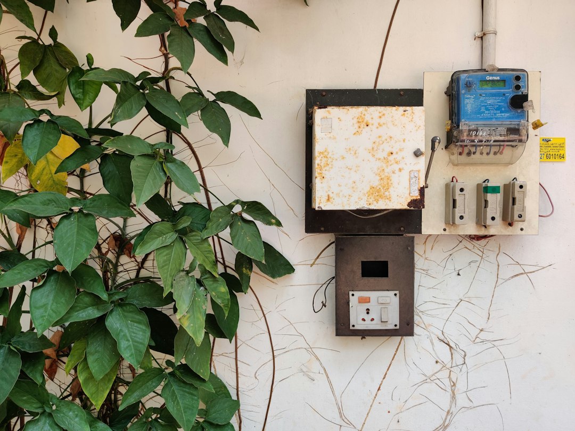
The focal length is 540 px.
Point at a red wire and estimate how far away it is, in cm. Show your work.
Location: (550, 202)
Edge pixels: (540, 182), (550, 216)
Size in pixels = √((550 − 540)² + (216 − 182)²) = 35 px
Real size ≈ 9.1 cm
Distance from the camera = focal length × real size / size in pixels = 540 × 9.1 / 35 = 140.4 cm
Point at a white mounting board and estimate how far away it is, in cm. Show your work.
Location: (474, 171)
Edge pixels: (443, 72), (497, 234)
Size in pixels = √((497 − 443)² + (234 − 72)²) = 171 px
Real size ≈ 43.9 cm
Distance from the camera = focal length × real size / size in pixels = 540 × 43.9 / 171 = 138.6 cm
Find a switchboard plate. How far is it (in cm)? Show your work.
Location: (374, 278)
Edge pixels: (373, 235), (376, 334)
Size in pixels = √((376 − 373)² + (334 − 235)²) = 99 px
Real size ≈ 25.6 cm
Distance from the camera = focal length × real size / size in pixels = 540 × 25.6 / 99 = 139.6 cm
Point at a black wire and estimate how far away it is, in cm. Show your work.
Location: (325, 295)
Edge pixels: (314, 312), (331, 277)
Size in pixels = √((331 − 314)² + (312 − 277)²) = 39 px
Real size ≈ 10.4 cm
Distance from the camera = focal length × real size / size in pixels = 540 × 10.4 / 39 = 144.0 cm
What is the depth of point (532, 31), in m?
1.41
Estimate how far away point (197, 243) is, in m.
1.11
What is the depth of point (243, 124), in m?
1.45
